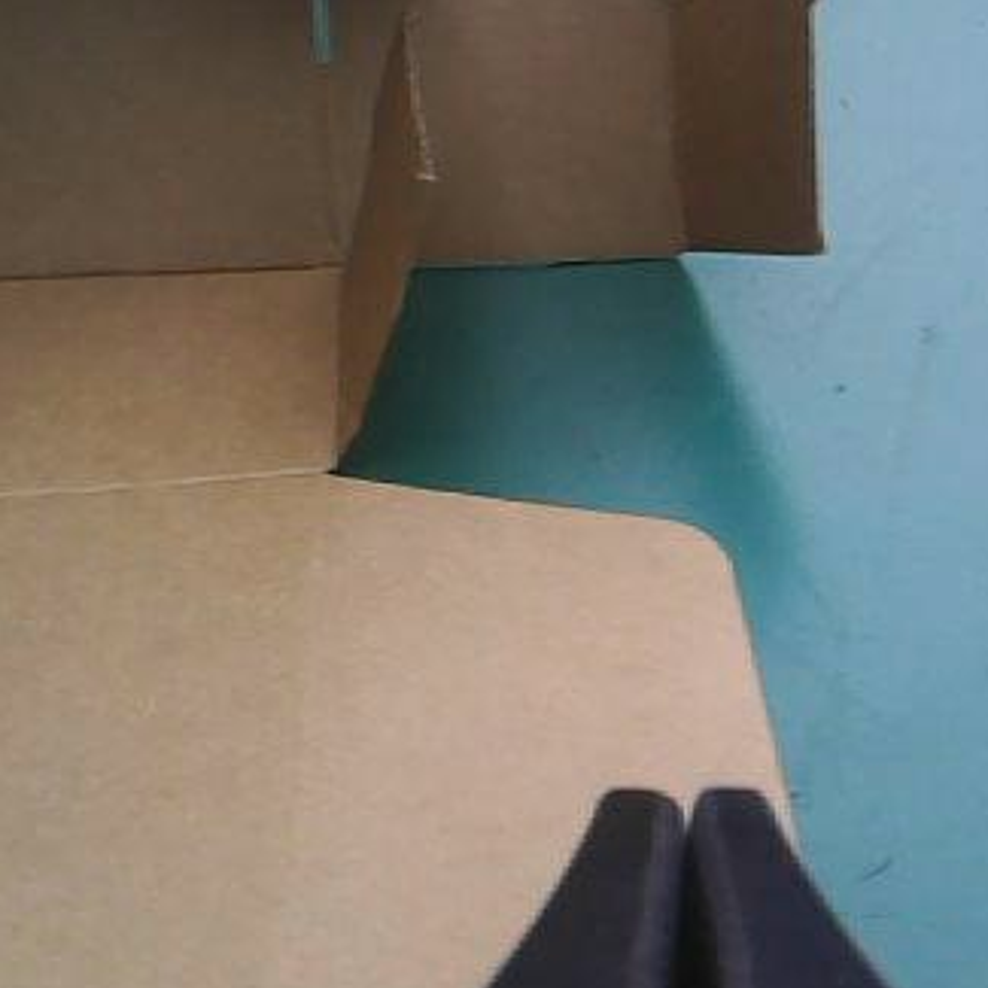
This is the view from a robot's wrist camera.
the lid at pixel <153, 813> offset from the jaw tips along pointing direction ... 0.16 metres.
L/R of the lid at pixel <153, 813> w.r.t. gripper ... Left.
